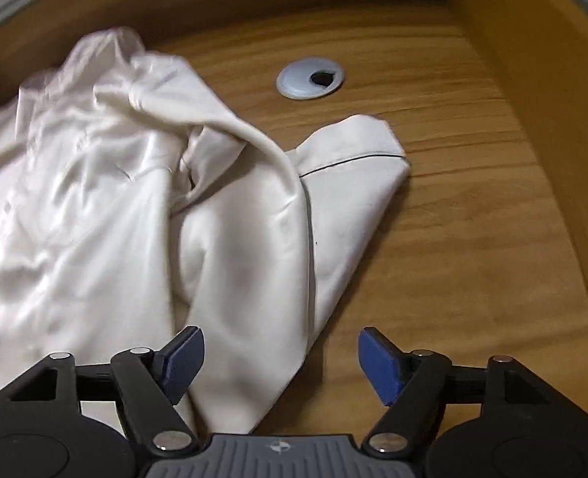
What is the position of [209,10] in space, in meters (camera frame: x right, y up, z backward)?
(-0.096, 0.270, -0.368)

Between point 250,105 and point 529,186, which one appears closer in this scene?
point 529,186

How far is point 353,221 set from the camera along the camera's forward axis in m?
0.208

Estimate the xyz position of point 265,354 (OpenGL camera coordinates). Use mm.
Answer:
(-14, -57, -177)

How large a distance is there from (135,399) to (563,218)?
0.826 ft

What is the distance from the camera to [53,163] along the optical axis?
0.286 m

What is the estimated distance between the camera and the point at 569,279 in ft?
0.585

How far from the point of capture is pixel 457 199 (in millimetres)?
214

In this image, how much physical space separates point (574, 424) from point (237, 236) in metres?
0.188

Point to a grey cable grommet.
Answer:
[310,78]

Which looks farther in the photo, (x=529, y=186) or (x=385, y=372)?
(x=529, y=186)

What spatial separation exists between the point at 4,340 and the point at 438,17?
0.500 metres

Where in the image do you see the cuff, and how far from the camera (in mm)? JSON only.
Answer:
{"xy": [361, 147], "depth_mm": 232}

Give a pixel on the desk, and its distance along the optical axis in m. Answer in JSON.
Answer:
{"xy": [464, 236], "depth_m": 0.201}

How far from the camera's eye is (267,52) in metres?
0.325

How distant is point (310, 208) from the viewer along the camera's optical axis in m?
0.218

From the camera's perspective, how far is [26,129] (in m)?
0.330

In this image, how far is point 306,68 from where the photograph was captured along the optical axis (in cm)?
29.9

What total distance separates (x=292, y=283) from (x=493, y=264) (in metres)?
0.117

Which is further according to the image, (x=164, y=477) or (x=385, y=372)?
(x=385, y=372)
